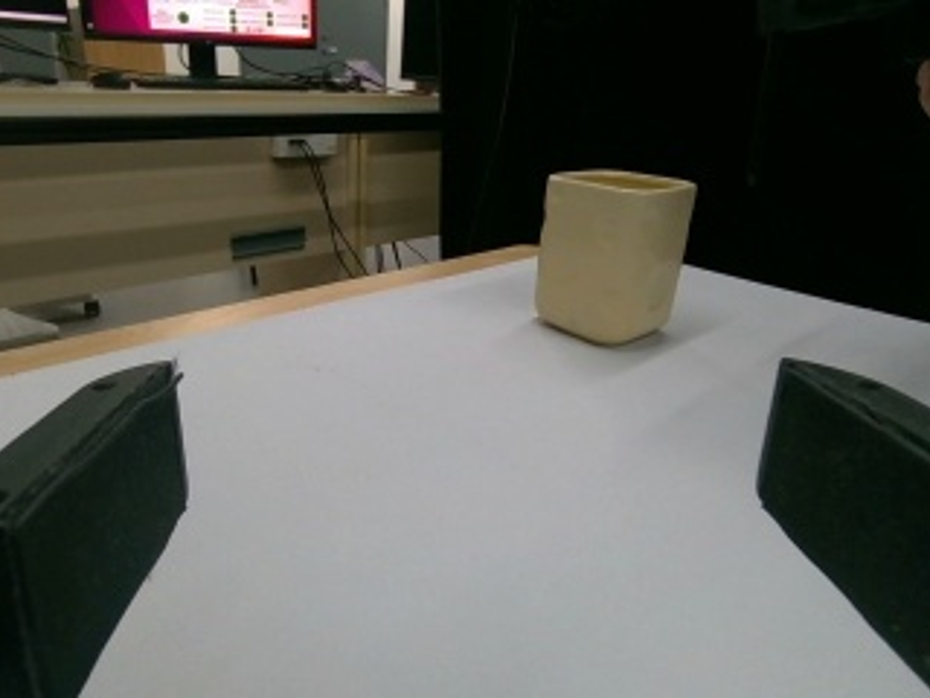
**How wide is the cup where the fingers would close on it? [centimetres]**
9.7 centimetres.

